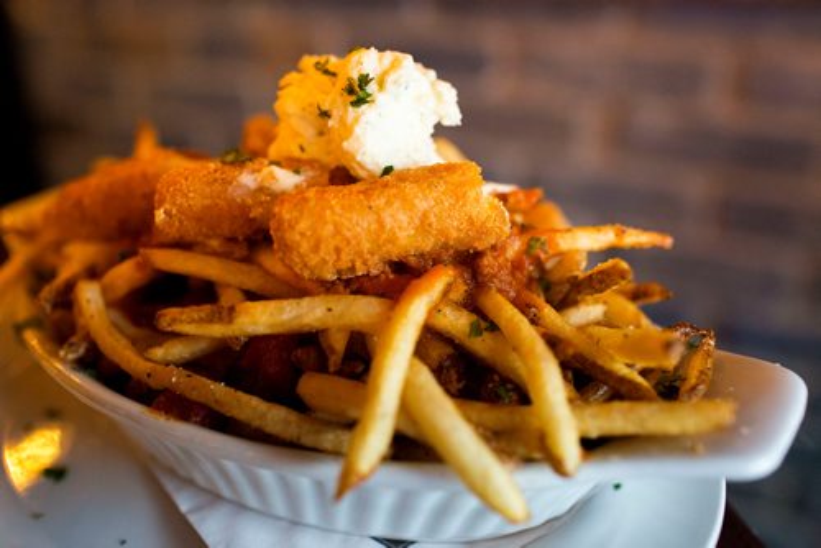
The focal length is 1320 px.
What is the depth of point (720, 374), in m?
0.383
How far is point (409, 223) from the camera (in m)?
0.372
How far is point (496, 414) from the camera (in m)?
0.353
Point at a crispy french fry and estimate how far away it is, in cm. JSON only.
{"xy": [202, 386], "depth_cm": 37.8}
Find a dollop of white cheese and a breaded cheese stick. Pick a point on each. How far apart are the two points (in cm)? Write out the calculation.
Dollop of white cheese: at (363, 112), depth ≈ 40.0 cm
Breaded cheese stick: at (386, 220), depth ≈ 37.0 cm
Offset across the image ≈ 3.5 cm
Depth offset = 40.0 - 37.0 = 3.0 cm
Distance = sqrt(offset across the image^2 + depth offset^2) = sqrt(3.5^2 + 3.0^2) = 4.6 cm
